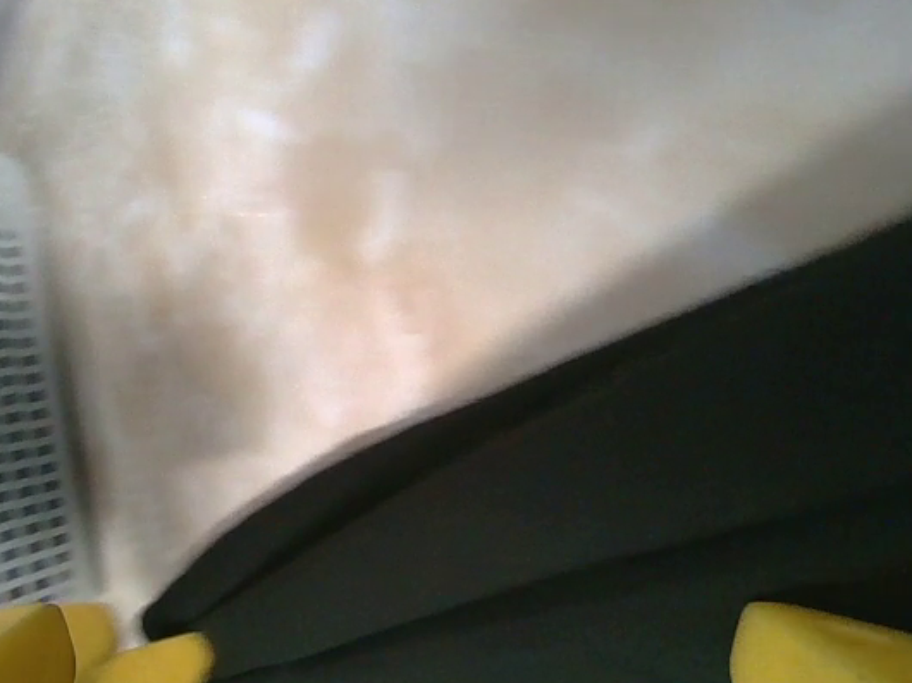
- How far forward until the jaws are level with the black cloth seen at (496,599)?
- 4.4 cm
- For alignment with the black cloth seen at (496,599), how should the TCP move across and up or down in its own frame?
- 2.1 cm to the right; 3.5 cm down
